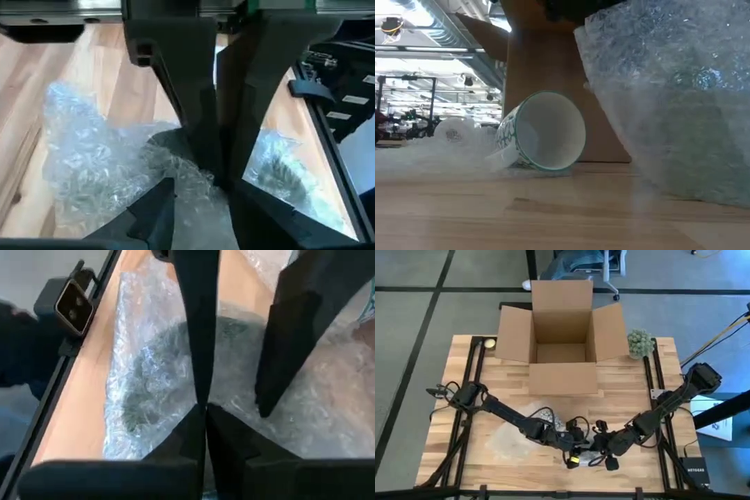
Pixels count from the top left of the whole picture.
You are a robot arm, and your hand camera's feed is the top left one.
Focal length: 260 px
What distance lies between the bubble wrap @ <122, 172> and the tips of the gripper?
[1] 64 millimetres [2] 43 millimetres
2

